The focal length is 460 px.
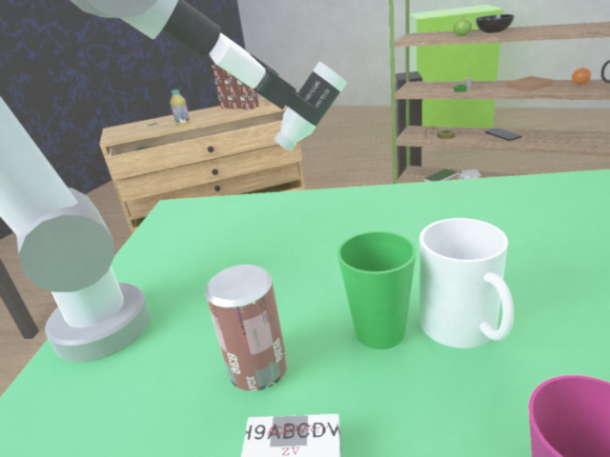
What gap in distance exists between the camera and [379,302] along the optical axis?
0.467 meters

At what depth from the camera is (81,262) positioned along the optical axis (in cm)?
49.9

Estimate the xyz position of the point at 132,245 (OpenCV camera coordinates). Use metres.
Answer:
(-0.300, 0.029, 0.789)

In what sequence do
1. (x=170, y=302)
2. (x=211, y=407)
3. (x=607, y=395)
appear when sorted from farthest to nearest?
1. (x=170, y=302)
2. (x=211, y=407)
3. (x=607, y=395)

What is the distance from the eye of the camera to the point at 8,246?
2.436 meters

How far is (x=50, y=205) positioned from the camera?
0.478 metres

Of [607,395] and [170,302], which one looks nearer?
[607,395]

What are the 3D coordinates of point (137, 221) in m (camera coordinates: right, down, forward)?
(-0.768, -0.033, 2.089)

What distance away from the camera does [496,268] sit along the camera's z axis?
17.86 inches

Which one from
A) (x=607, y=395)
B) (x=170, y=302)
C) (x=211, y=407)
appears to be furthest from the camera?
(x=170, y=302)

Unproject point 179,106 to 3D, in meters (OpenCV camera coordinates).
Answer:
(-0.518, -0.507, 1.883)

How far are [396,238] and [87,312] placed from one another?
1.223 ft

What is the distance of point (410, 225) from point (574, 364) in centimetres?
32.8

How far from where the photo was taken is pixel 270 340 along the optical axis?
0.452 m

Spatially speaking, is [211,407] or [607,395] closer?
[607,395]

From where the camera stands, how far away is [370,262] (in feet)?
1.728

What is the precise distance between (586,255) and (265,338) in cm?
45.8

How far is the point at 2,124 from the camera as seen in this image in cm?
43.5

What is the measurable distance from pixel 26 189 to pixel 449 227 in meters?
0.451

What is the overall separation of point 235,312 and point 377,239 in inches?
7.31

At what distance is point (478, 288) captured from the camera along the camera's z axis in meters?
0.458

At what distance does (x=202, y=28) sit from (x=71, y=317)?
375 mm
